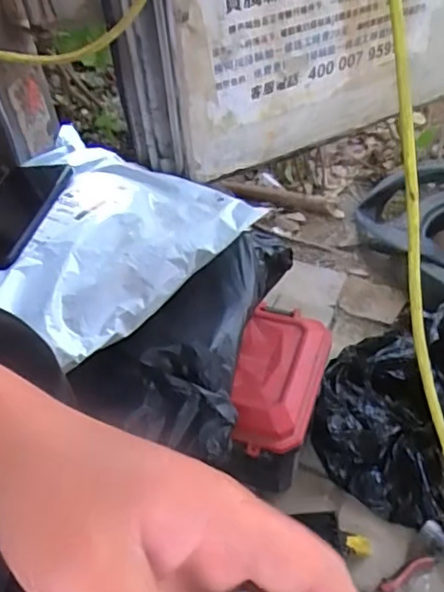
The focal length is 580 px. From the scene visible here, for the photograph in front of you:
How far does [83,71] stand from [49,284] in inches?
39.61

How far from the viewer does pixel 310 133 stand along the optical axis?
0.720 m

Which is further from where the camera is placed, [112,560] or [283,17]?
[283,17]

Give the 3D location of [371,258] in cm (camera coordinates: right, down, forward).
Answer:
(28.2, -7.1, 108.2)

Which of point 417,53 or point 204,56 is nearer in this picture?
point 204,56

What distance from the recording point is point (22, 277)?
51.9 cm

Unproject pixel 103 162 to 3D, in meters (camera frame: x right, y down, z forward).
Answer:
(-0.134, -0.152, 0.665)

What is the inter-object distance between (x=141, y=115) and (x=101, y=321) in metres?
0.273

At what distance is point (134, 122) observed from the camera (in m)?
0.686

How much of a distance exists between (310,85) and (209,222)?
0.777 feet

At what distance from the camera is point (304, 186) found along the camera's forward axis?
122.4cm

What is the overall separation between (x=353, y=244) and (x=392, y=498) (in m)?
0.533

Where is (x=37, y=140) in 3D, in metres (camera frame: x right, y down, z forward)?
(-0.222, -0.188, 0.713)

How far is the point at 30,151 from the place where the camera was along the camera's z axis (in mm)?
703

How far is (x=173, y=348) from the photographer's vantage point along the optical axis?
1.803ft

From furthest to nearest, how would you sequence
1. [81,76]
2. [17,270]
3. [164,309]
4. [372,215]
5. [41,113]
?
[81,76], [372,215], [41,113], [164,309], [17,270]

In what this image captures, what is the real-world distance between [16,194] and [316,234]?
0.625 metres

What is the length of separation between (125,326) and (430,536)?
0.456 meters

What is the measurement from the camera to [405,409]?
2.520 feet

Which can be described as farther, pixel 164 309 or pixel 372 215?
pixel 372 215

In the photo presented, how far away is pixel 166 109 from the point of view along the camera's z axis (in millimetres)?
633

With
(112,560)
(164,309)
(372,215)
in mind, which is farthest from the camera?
(372,215)

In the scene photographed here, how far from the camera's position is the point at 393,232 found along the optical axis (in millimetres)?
1034
